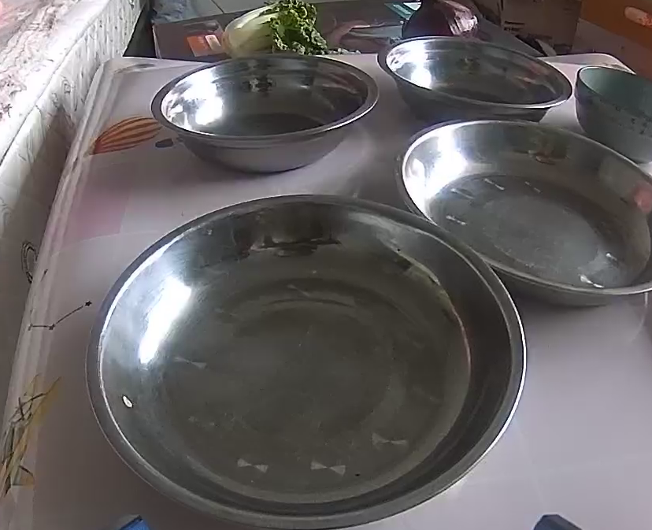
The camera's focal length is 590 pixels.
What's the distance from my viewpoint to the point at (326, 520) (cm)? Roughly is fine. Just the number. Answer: 19
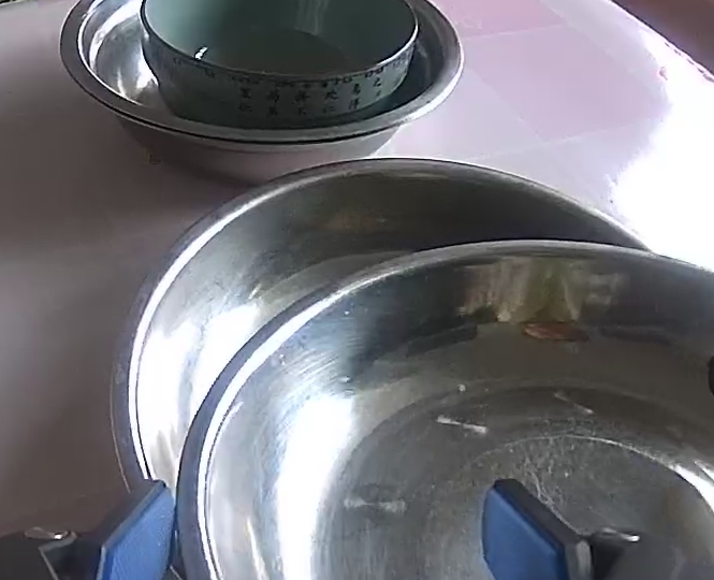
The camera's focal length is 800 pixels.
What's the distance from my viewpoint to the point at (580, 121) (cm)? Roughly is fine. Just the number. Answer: 39
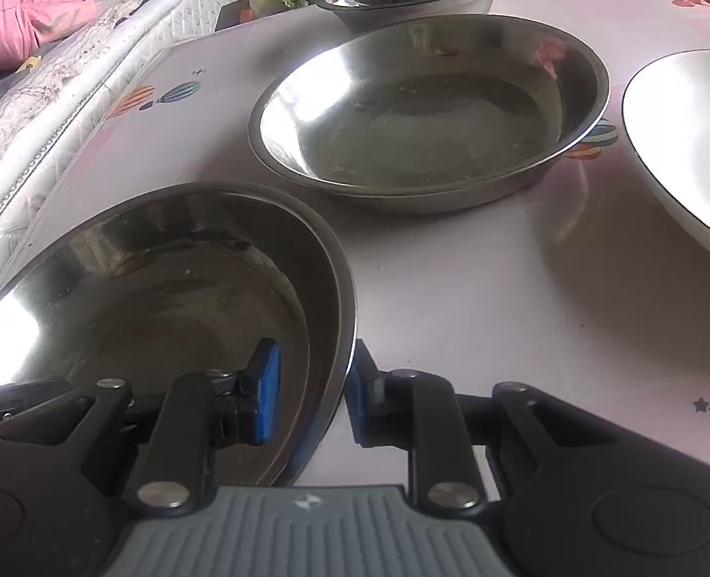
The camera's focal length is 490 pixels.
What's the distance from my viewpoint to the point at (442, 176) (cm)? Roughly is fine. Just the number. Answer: 24
